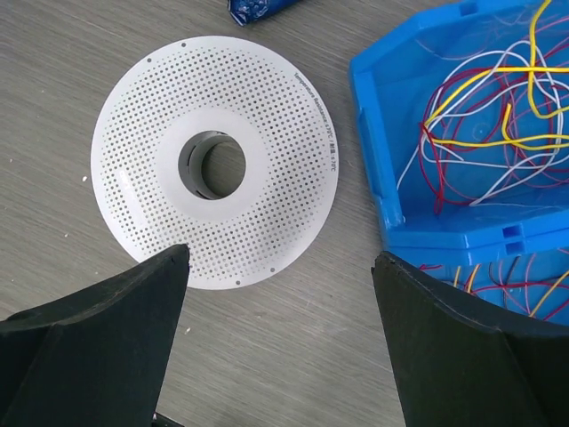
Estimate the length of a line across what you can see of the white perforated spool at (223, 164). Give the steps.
Physical size ≈ 19.7 cm
Edge pixels: (104, 106), (327, 215)
Size in pixels = √((327 − 104)² + (215 − 106)²) = 248 px
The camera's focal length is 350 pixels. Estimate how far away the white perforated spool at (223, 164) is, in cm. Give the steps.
Depth = focal length × physical size / size in pixels = 350 × 19.7 / 248 = 27.8 cm
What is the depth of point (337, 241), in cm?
33.9
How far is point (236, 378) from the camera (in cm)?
35.6
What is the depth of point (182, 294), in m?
0.15
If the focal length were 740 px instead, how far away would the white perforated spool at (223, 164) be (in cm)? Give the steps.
Depth = focal length × physical size / size in pixels = 740 × 19.7 / 248 = 58.8 cm
